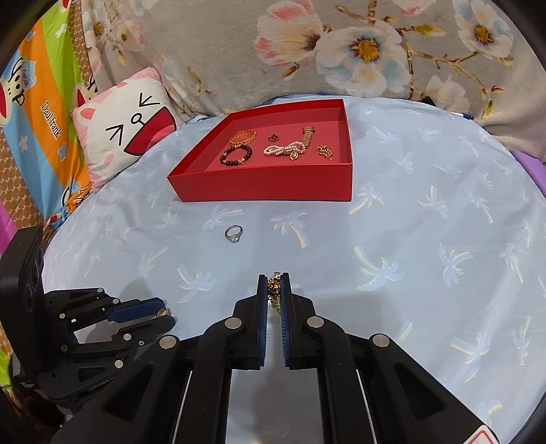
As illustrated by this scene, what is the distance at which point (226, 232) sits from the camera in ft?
0.758

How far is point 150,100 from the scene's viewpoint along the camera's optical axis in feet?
1.592

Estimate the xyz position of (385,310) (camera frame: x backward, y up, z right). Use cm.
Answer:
(-13.7, -6.2, 8.5)

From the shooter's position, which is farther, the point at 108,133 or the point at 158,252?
the point at 108,133

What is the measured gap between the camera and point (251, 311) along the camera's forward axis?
0.084m

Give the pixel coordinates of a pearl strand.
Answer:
(285, 149)

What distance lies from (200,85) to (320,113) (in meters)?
0.411

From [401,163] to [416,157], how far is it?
0.122ft

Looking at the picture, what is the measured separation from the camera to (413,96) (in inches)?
13.84

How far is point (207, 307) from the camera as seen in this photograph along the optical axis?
17.2cm

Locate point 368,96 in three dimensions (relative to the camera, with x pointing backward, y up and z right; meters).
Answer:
(-0.410, 0.328, 0.232)

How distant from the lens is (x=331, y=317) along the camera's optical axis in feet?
0.477

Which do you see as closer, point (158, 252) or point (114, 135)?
point (158, 252)

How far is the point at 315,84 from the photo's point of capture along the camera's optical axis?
1.433 feet

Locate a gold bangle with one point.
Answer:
(242,137)

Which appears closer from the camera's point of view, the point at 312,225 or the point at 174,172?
the point at 312,225

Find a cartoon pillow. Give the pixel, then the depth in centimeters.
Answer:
(123, 126), 45.1 centimeters

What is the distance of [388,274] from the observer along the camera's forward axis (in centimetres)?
15.7

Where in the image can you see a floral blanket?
[239,44]

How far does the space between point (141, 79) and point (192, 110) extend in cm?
23.5

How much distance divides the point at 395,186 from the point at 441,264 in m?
0.116

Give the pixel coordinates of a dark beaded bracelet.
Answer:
[235,155]
